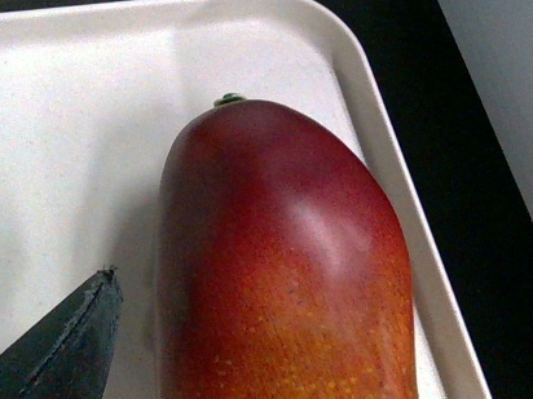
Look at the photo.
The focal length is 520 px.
what correction lines the end effector up with the dark red mango at [289, 288]? horizontal and vertical
left by 0.3 inches, then down by 0.2 inches

